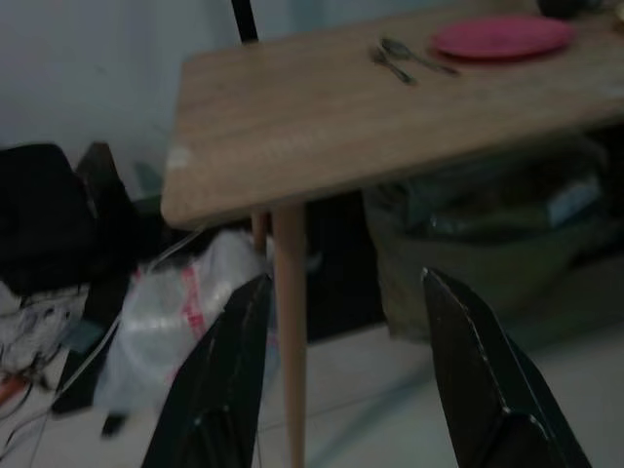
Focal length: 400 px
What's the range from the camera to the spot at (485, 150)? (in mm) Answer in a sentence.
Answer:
That's 362mm.
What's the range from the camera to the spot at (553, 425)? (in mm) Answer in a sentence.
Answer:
That's 62mm.
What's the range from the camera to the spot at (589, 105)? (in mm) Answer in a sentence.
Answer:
That's 389mm.
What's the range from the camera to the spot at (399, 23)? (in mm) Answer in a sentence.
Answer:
That's 818mm.
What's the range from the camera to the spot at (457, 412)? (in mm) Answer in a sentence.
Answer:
That's 83mm.
